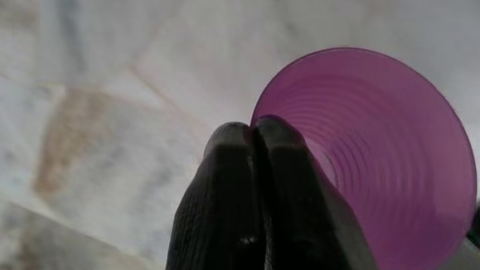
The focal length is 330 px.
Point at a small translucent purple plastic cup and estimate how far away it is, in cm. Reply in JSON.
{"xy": [381, 161], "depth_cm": 14.9}
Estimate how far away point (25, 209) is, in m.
0.818
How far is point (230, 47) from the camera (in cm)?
67.7
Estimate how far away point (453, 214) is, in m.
0.117
